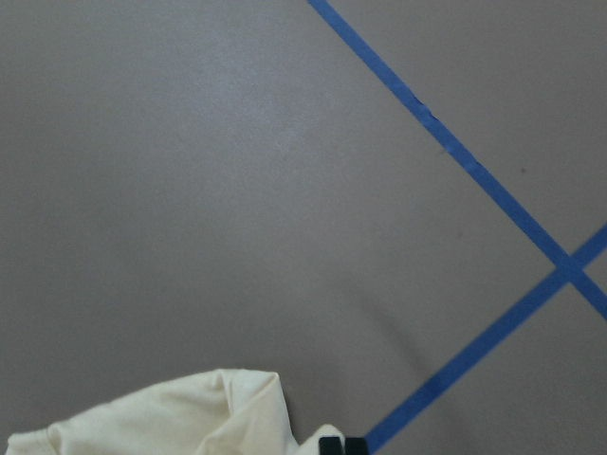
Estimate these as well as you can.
### What depth would a depth sensor at the camera report for the spot at column 126, row 427 in cm? No need to be exact.
23

### Find the distance between the spot at column 180, row 15 and the camera. Measure in cm. No need to be exact.
30

### How far from the camera would you say the spot at column 236, row 430 is in cm? No need to be exact.
22

